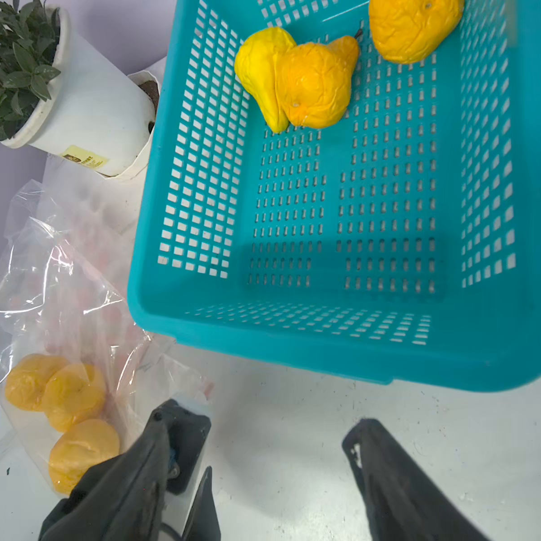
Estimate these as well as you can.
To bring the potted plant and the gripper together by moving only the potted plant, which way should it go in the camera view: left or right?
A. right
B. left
A
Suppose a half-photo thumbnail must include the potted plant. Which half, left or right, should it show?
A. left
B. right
A
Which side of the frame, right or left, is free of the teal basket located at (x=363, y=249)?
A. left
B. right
A
